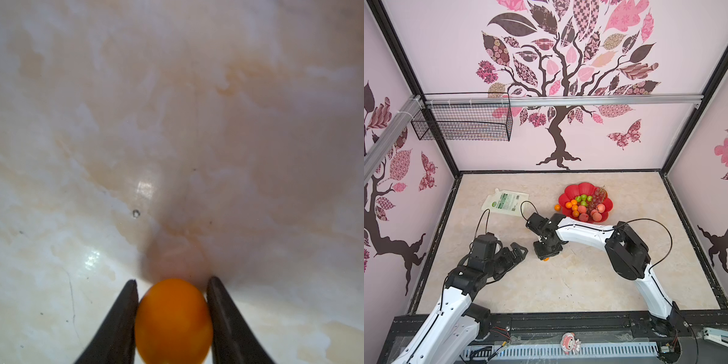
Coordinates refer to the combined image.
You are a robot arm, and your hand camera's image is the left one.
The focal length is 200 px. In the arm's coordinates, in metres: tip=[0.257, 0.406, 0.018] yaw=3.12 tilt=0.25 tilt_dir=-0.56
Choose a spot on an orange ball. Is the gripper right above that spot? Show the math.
Orange ball: at (174, 322)
Spot straight below the gripper: (171, 290)
Offset right in the image ≈ 0.005 m
Offset up in the image ≈ 0.006 m, after correcting for the viewing angle (in raw pixels, the point is below the landing spot)
Image right, in the arm's axes = (cos(yaw), sin(yaw)) = (cos(3.12), sin(3.12)) = (-1.000, 0.022)
Image up, in the arm's axes = (-sin(yaw), cos(yaw)) = (-0.022, -1.000)
Move = offset right · image right + offset up · image up = 0.005 · (-1.000, 0.022) + 0.006 · (-0.022, -1.000) = (-0.005, -0.006) m
New position = tip + move = (0.257, 0.406) + (-0.005, -0.006) = (0.252, 0.400) m
Distance to move = √((-0.005)² + (-0.006)²) = 0.008 m
Lined up (within 0.02 m)? 0.008 < 0.02, so yes
